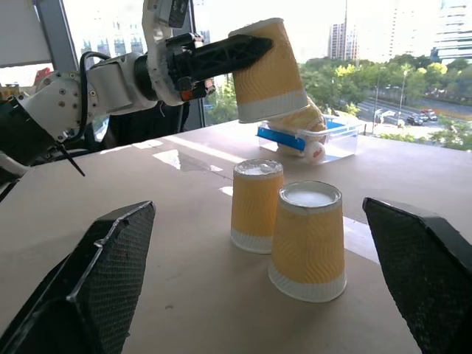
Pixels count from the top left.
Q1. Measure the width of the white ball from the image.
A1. Around 3.6 centimeters.

